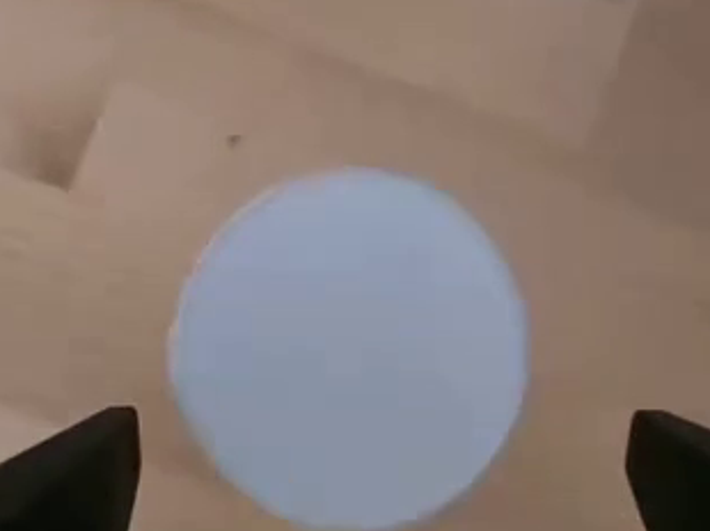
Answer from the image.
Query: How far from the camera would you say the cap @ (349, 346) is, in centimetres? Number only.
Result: 9.0
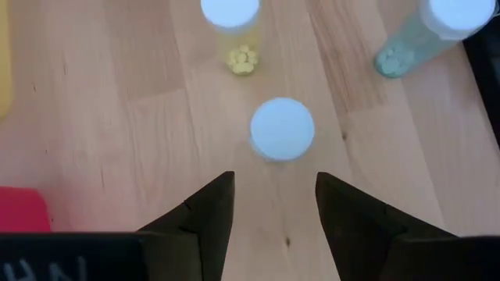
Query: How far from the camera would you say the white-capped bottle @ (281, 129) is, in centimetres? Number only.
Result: 10.3
